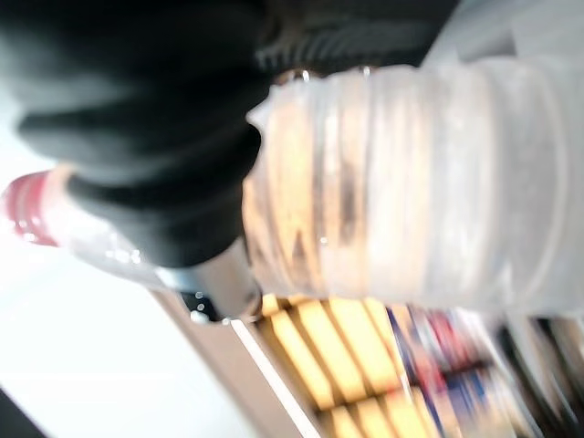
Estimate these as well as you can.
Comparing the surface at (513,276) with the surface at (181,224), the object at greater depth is the surface at (513,276).
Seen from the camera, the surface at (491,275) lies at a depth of 11.0 centimetres.
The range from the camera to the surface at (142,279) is 13.4 centimetres.
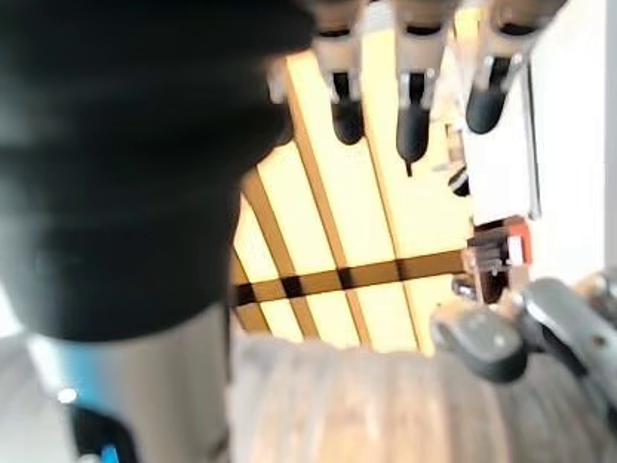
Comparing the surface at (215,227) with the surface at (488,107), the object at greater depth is the surface at (488,107).
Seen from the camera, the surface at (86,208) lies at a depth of 6.5 centimetres.
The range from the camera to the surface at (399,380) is 11.9 centimetres.
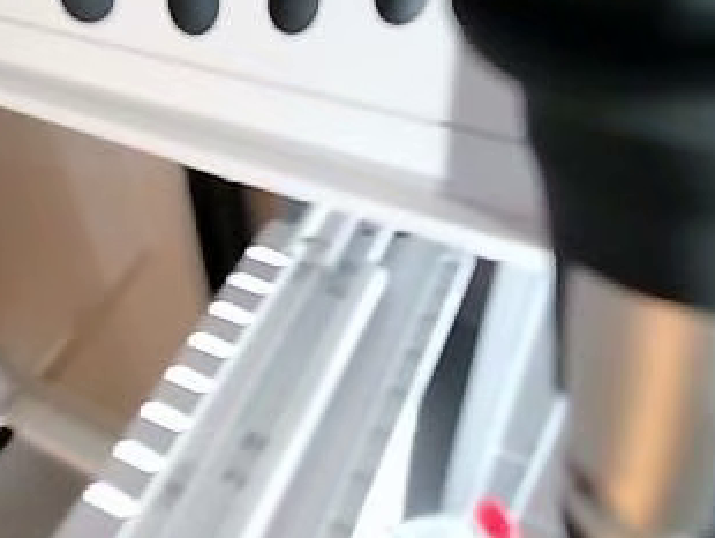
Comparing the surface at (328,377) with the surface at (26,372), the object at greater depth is the surface at (26,372).
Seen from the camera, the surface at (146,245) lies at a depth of 74.3 centimetres.
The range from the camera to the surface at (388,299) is 50.0 centimetres.
